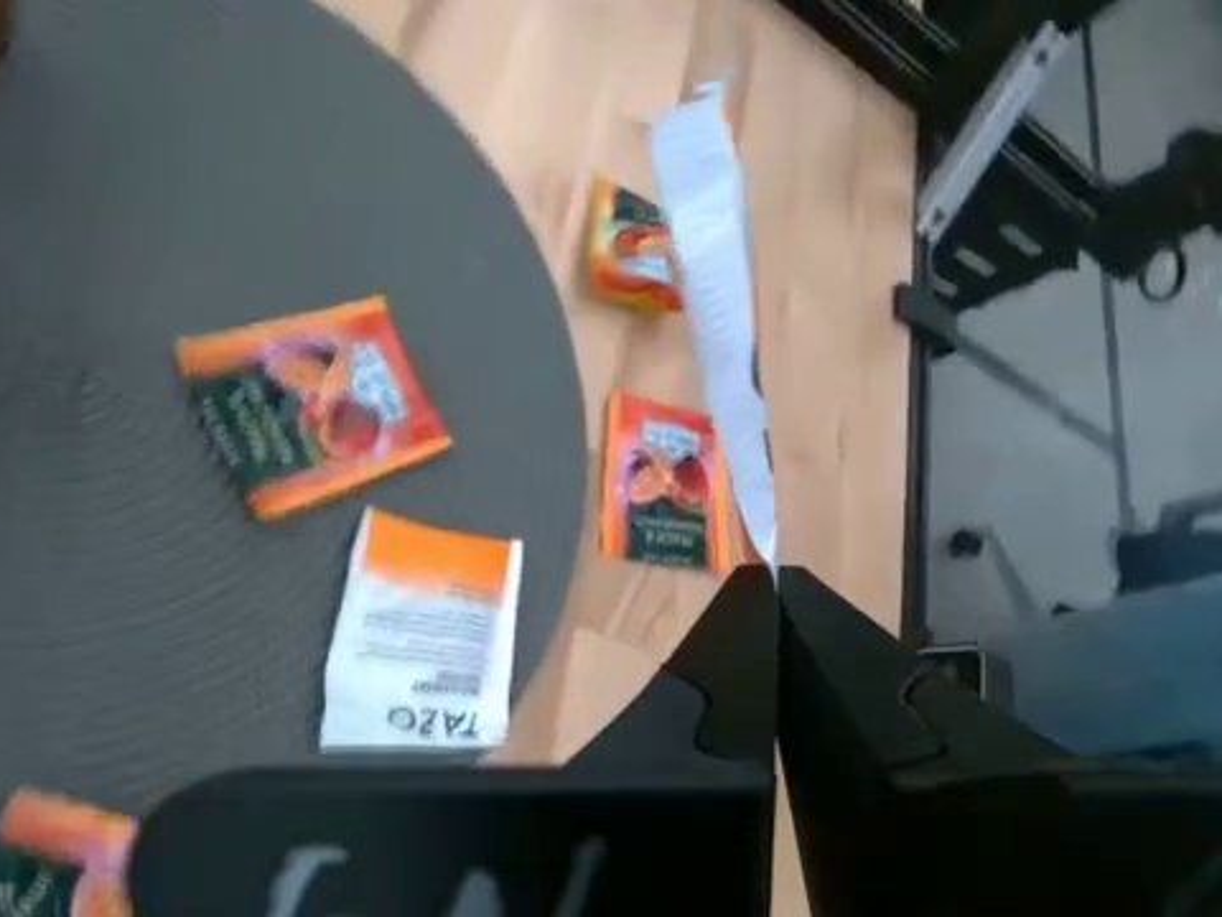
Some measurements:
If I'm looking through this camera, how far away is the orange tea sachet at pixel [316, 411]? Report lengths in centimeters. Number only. 29
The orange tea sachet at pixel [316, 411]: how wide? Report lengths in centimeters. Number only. 7
